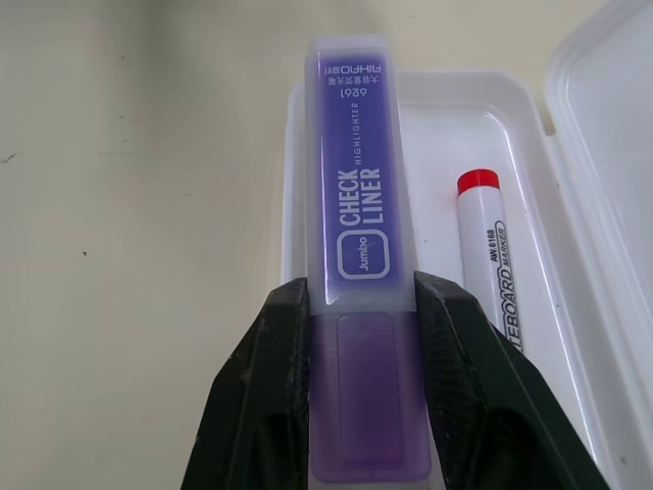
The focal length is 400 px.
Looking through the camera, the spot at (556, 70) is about 17 cm away.
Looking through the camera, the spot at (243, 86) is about 18 cm away.
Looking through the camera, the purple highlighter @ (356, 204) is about 10 cm away.
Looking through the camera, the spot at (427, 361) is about 8 cm away.
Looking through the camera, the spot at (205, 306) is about 14 cm away.
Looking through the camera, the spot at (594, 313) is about 13 cm away.
